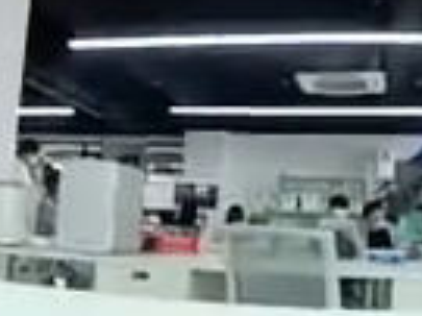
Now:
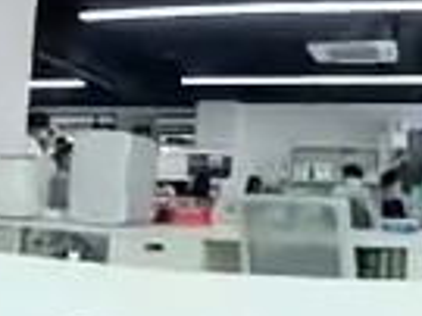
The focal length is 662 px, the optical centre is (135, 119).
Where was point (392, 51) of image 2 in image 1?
[380, 82]
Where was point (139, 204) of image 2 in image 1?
[125, 233]
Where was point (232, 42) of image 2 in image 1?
[221, 71]
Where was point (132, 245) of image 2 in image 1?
[119, 273]
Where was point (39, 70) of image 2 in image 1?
[28, 97]
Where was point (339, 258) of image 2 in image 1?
[324, 288]
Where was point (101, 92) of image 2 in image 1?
[90, 120]
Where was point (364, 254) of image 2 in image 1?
[348, 285]
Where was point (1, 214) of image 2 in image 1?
out of view
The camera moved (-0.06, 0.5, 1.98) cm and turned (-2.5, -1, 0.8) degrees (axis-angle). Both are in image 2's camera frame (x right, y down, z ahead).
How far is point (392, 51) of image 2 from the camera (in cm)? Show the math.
In image 1: (380, 82)
Lens distortion: too large to triangulate
Depth ≈ 516.2 cm
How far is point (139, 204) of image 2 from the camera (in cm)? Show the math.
In image 1: (125, 233)
Lens distortion: small
Corrected for the turn = (125, 233) rotated by (2.5, 1, -0.8) degrees = (138, 203)
Parallax in x = 138 − 139 = -1 px, too small to triangulate
Depth ≈ 293.4 cm
